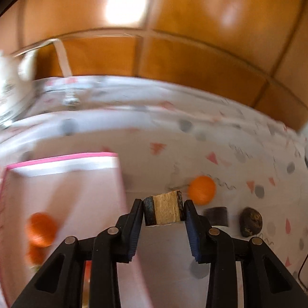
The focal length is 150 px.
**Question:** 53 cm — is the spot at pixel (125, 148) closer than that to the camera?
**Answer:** Yes.

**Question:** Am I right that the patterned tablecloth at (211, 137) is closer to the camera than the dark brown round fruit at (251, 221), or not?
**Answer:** No.

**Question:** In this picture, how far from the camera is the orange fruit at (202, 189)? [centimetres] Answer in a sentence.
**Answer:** Relative to the camera, the orange fruit at (202, 189) sits at a depth of 17.6 cm.

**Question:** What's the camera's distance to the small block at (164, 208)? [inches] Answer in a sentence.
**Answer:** The distance from the camera to the small block at (164, 208) is 4.1 in.

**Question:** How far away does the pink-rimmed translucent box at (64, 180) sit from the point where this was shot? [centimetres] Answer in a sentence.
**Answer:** The camera is separated from the pink-rimmed translucent box at (64, 180) by 17.3 cm.

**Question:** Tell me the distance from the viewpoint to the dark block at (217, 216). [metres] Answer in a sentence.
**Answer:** From where the picture was taken, the dark block at (217, 216) is about 0.153 m away.

